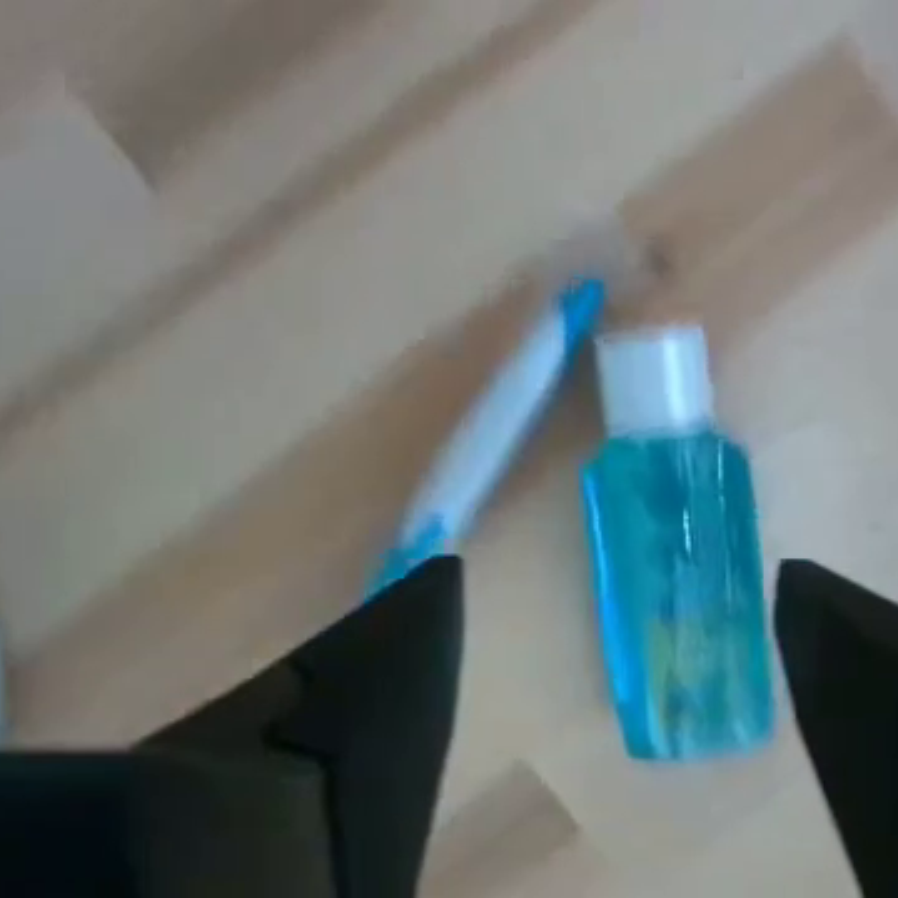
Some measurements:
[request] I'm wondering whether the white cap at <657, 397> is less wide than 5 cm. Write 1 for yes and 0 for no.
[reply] 1
